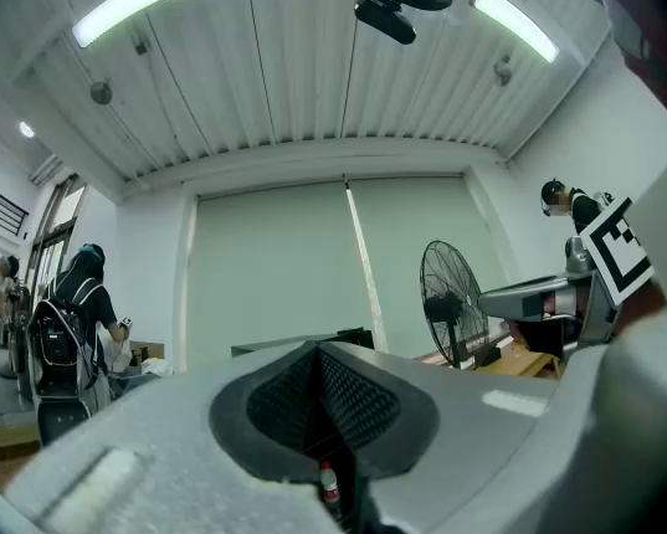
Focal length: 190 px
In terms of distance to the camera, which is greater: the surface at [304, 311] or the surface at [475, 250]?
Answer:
surface at [475, 250]
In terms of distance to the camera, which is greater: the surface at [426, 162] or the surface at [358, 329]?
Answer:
surface at [426, 162]
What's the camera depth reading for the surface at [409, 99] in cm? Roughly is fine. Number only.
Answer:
143
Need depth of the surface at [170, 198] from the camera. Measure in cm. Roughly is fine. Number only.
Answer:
153
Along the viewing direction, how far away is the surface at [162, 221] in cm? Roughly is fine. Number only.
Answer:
144
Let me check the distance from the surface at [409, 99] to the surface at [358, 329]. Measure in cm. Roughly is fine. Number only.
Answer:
216
